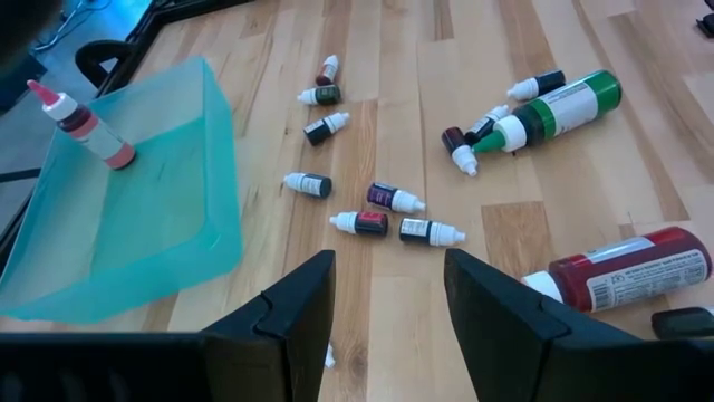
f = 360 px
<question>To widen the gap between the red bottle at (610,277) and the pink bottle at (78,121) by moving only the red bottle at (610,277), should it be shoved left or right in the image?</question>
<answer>right</answer>
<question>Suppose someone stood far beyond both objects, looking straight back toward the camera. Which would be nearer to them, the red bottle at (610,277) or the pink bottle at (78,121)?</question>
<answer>the pink bottle</answer>
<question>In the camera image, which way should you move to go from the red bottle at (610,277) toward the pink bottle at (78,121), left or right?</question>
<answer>left</answer>
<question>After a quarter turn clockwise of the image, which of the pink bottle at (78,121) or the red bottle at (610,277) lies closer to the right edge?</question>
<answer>the pink bottle</answer>
